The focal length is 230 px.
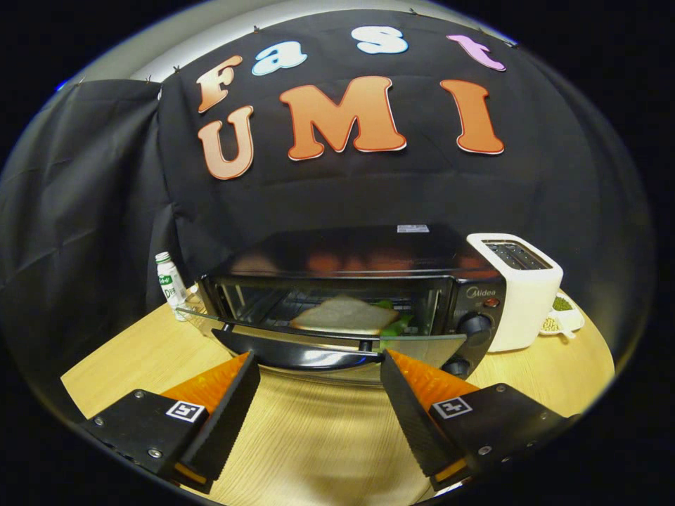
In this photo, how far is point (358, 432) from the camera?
17.3cm

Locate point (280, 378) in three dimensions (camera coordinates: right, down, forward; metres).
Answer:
(-0.075, 0.196, 0.262)

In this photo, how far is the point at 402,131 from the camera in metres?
0.51

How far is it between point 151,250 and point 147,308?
286 mm

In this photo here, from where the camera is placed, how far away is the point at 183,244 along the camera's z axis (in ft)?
2.72

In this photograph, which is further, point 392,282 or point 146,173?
point 146,173

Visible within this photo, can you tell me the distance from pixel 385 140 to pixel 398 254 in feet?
1.52

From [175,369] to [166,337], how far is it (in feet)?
0.39

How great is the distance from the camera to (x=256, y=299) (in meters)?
0.30

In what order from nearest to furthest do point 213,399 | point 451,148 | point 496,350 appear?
point 213,399 → point 496,350 → point 451,148

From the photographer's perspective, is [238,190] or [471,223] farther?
[238,190]

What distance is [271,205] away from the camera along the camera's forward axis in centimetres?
68.3

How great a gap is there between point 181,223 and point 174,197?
139mm

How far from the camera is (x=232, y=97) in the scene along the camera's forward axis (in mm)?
577

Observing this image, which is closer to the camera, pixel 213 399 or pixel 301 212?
pixel 213 399

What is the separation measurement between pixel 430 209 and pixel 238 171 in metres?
0.61

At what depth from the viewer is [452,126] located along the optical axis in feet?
1.53

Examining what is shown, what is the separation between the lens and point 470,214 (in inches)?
21.04

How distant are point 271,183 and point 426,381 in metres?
0.69

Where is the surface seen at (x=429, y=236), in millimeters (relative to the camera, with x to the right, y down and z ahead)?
(118, -25, 277)

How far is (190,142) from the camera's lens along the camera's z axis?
67.1cm

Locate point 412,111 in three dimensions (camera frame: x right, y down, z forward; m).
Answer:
(0.210, -0.434, 0.480)

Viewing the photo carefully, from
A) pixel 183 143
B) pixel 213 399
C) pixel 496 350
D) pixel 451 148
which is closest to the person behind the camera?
pixel 213 399
